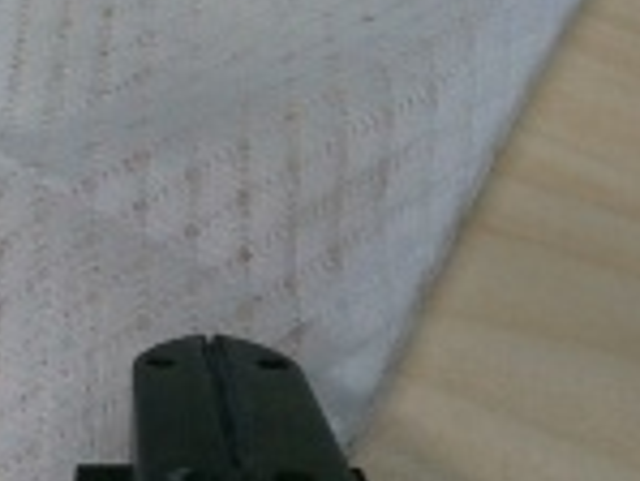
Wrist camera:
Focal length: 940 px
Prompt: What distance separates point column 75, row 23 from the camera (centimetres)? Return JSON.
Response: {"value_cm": 14.5}

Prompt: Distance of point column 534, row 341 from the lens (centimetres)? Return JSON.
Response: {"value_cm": 12.8}

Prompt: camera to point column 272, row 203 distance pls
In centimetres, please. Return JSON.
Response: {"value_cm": 13.4}

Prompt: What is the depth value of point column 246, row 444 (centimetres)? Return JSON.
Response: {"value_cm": 7.9}

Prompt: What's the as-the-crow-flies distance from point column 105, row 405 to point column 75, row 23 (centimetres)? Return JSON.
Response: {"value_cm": 7.0}

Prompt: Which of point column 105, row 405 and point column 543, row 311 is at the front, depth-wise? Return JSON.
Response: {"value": "point column 105, row 405"}

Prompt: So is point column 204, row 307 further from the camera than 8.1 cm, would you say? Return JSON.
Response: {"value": true}

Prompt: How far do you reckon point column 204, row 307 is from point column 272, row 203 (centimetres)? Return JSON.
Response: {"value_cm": 1.9}

